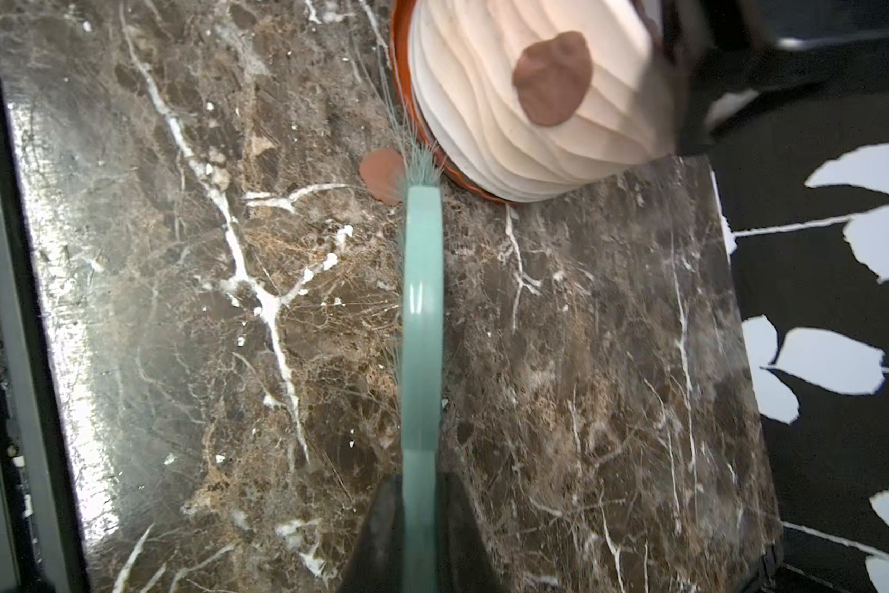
How wide is the mud blob seen at 552,74 where the fingers would close on it?
[A] 6.1 cm [B] 9.3 cm [C] 4.0 cm
-> [C] 4.0 cm
what is distance of the mud blob seen at 552,74 to the camera
[A] 17.8 cm [B] 10.1 cm [C] 55.9 cm [D] 31.6 cm
-> [A] 17.8 cm
